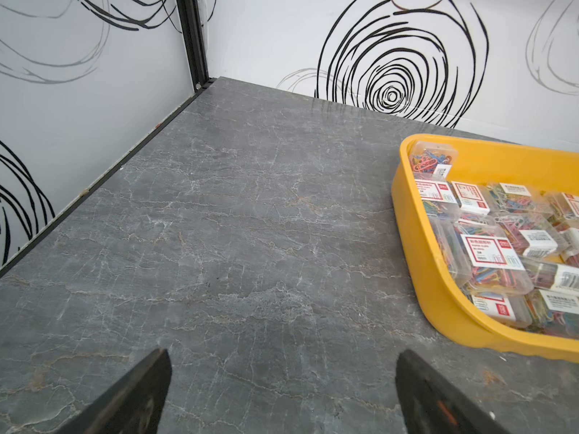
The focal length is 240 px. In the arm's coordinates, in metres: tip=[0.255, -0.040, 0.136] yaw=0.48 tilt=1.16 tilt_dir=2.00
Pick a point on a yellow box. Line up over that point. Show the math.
Yellow box: pixel (455, 314)
Spot straight below the gripper: (266, 395)
Offset right in the picture ~ 0.149 m
Offset up in the picture ~ 0.048 m
Picture right, in the arm's axes = (cos(yaw), sin(yaw)) = (cos(0.48), sin(0.48)) = (0.887, 0.462)
Picture up, in the arm's axes = (-sin(yaw), cos(yaw)) = (-0.462, 0.887)
Move = offset right * picture right + offset up * picture up = 0.149 * (0.887, 0.462) + 0.048 * (-0.462, 0.887) = (0.110, 0.111) m
Target = tip + move = (0.255, -0.040) + (0.110, 0.111) = (0.365, 0.071) m
Length of the move = sqrt(0.110**2 + 0.111**2) = 0.156 m
Lined up before the move (within 0.02 m)? 0.156 >= 0.02, so no
